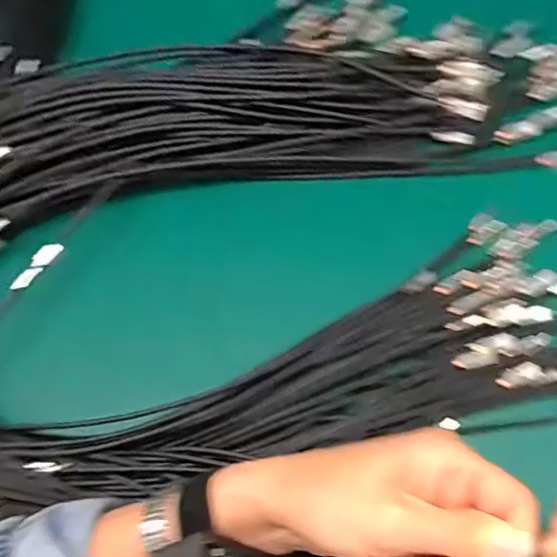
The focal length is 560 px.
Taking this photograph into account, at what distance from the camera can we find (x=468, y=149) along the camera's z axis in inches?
16.58

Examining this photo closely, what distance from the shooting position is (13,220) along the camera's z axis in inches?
17.67

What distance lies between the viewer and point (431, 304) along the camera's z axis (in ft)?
1.178

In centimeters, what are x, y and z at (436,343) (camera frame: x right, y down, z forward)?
(10.3, 4.3, 34.8)

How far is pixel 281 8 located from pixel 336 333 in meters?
0.288

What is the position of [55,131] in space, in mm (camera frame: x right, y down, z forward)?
(-150, -93, 468)

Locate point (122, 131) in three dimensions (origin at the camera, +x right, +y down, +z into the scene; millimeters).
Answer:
(-103, -94, 462)

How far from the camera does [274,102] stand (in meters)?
0.453

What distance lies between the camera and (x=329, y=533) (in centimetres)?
20.8

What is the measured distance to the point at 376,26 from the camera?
479mm

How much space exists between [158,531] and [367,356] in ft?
0.552

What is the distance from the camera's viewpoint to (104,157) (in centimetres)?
45.4

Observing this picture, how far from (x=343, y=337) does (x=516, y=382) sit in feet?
0.377

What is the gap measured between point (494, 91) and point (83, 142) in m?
0.294

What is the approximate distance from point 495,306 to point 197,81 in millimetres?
274

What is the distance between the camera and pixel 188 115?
1.508ft

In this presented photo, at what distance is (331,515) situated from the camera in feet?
0.688
